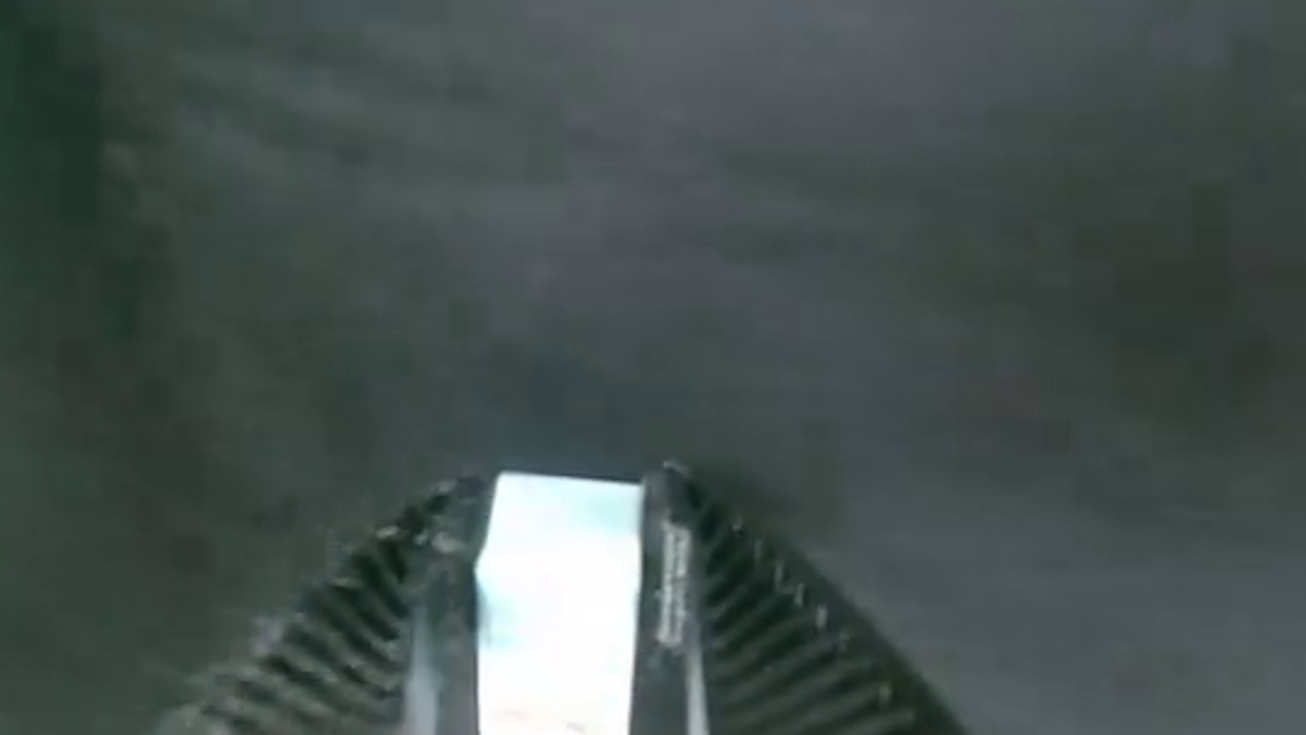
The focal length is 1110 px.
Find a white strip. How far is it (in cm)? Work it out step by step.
Pixel: (560, 555)
Endpoints: (480, 697), (631, 707)
Size in the image = √((631 − 480)² + (707 − 697)²) = 151 px
Real size ≈ 1.8 cm
Depth = focal length × real size / size in the image = 1110 × 1.8 / 151 = 13.2 cm
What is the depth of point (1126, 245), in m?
0.114
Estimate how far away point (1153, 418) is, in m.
0.125
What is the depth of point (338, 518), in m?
0.139
